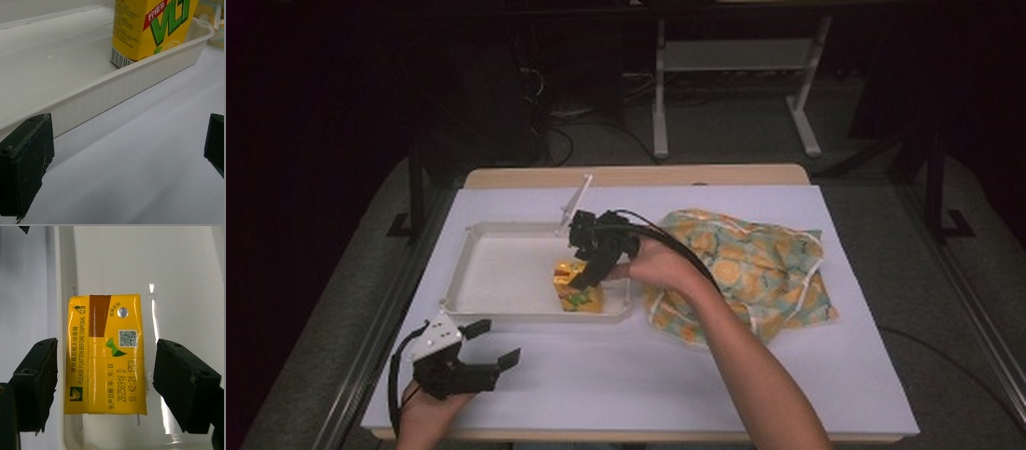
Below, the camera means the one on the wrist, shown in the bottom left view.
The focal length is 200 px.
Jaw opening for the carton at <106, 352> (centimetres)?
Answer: approximately 3.7 cm
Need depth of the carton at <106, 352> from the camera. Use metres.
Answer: approximately 0.106 m
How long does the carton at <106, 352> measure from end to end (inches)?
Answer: approximately 2.5 in
